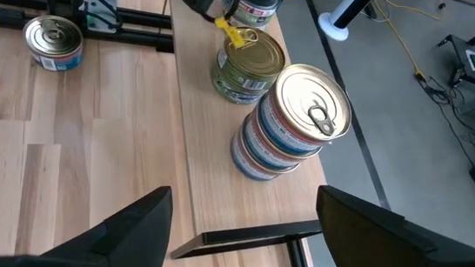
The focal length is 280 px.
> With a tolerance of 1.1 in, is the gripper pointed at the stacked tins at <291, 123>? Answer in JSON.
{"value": false}
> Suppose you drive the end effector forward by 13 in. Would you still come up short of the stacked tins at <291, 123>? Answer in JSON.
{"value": false}
